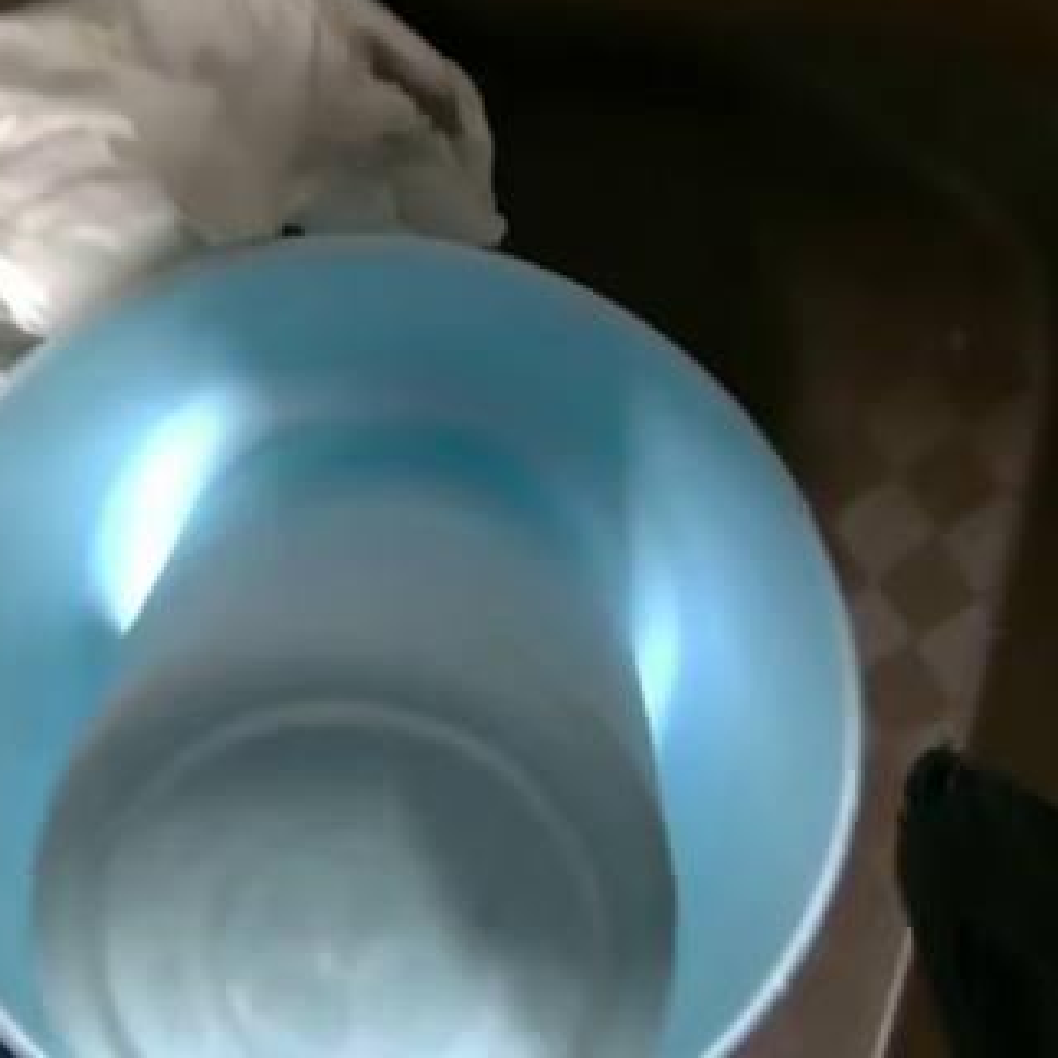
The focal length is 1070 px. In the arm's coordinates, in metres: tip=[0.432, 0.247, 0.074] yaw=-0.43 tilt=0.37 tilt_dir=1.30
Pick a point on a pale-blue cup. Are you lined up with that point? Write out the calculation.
Pale-blue cup: at (355, 764)
Going straight down, the gripper lands at: (371, 854)
Offset right in the picture ≈ -0.001 m
Offset up in the picture ≈ 0.012 m
Picture right, in the arm's axes = (cos(yaw), sin(yaw)) = (cos(-0.43), sin(-0.43)) = (0.909, -0.417)
Picture up, in the arm's axes = (-sin(yaw), cos(yaw)) = (0.417, 0.909)
Move = offset right × picture right + offset up × picture up = -0.001 × (0.909, -0.417) + 0.012 × (0.417, 0.909) = (0.004, 0.011) m
New position = tip + move = (0.432, 0.247) + (0.004, 0.011) = (0.436, 0.258) m
Distance to move = √(0.004² + 0.011²) = 0.012 m
Lined up (within 0.02 m)? 0.012 < 0.02, so yes
